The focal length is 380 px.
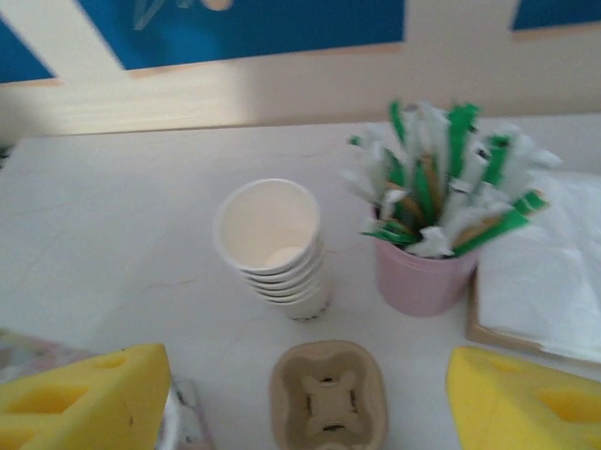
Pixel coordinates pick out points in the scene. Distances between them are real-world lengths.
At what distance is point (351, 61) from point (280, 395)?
1.412 feet

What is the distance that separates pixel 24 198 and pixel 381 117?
634mm

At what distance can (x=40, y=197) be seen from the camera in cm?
66.5

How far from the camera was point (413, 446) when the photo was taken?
0.377 meters

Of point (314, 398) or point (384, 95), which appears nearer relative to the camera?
point (314, 398)

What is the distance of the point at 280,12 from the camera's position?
0.473 m

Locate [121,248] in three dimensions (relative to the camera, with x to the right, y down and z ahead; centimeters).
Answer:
(-27.0, 3.5, 57.4)

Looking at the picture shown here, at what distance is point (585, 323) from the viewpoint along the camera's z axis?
0.363 m

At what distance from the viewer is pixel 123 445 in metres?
0.073

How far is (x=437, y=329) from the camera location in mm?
428

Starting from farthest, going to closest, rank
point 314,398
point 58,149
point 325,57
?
point 58,149 → point 325,57 → point 314,398

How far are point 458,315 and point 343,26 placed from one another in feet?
1.244

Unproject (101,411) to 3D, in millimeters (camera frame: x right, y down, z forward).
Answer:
(-34, 32, 65)

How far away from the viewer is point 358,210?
0.526 metres

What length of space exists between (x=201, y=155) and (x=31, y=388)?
59.9 cm

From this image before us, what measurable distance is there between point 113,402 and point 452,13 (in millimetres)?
522

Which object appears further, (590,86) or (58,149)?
(58,149)

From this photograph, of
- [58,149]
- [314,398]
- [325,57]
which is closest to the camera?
[314,398]

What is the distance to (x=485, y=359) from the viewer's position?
0.081 m

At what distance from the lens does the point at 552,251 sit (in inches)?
15.79

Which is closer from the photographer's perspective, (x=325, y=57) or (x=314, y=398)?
(x=314, y=398)

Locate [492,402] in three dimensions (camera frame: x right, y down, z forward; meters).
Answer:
(0.037, 0.034, 0.072)

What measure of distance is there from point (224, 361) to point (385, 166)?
0.310 metres
